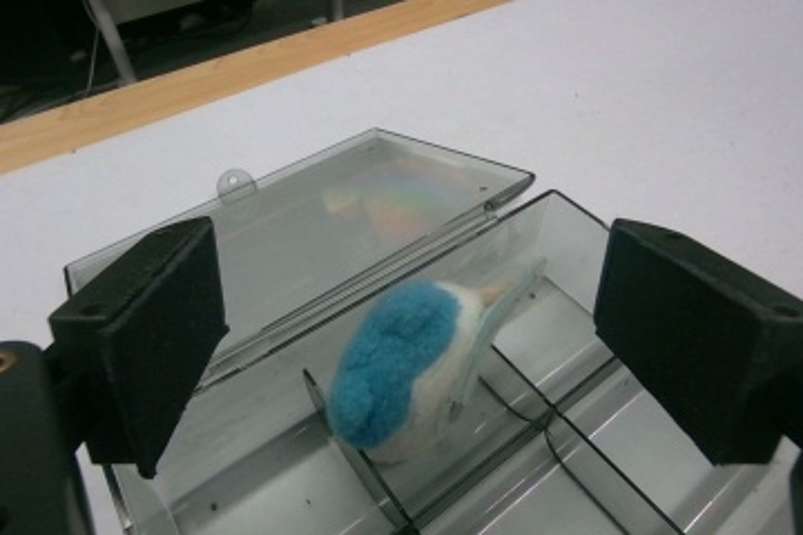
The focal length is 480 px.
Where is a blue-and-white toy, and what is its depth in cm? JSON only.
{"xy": [404, 375], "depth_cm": 14.1}
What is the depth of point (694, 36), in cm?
37.7
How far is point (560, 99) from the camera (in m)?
0.32
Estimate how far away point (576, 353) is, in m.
0.20
